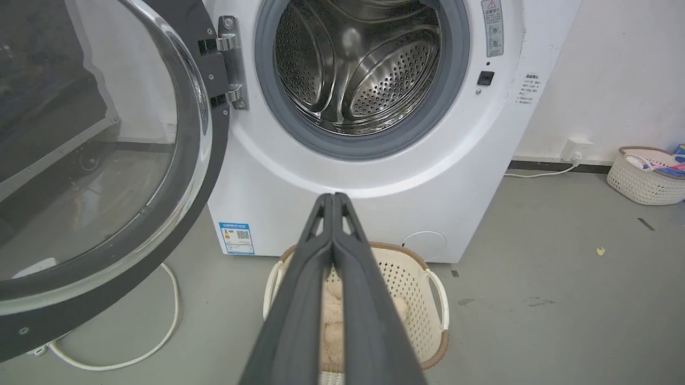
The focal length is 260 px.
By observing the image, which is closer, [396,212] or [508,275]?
[396,212]

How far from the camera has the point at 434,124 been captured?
0.473 meters

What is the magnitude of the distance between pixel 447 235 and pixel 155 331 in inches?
26.56

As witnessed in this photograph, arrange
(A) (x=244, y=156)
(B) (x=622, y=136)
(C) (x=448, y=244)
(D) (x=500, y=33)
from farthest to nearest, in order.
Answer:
(B) (x=622, y=136), (C) (x=448, y=244), (A) (x=244, y=156), (D) (x=500, y=33)

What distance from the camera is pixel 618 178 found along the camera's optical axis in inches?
40.39

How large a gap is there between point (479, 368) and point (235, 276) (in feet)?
1.889

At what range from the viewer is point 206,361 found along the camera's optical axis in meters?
0.494

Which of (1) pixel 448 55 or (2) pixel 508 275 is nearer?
(1) pixel 448 55

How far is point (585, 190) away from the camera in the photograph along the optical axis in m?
1.033

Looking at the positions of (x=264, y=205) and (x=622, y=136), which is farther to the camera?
(x=622, y=136)

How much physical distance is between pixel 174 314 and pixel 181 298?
0.129ft

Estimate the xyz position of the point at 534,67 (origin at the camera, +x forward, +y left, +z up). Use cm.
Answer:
(39.3, -30.4, 18.7)

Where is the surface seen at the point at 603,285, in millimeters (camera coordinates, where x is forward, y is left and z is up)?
(670, -717, -270)

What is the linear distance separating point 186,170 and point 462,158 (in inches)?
18.02

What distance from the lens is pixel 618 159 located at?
1016 mm

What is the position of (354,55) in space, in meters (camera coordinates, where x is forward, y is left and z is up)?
(0.742, -0.039, 0.376)

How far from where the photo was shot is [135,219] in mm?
326

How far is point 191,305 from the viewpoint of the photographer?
583 mm

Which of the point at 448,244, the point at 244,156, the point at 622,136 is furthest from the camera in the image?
the point at 622,136

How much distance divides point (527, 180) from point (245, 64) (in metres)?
1.153

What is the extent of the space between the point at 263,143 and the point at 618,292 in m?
0.979

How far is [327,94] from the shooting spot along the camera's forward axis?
0.799 m

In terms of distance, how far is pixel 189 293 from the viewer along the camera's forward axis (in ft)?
1.988
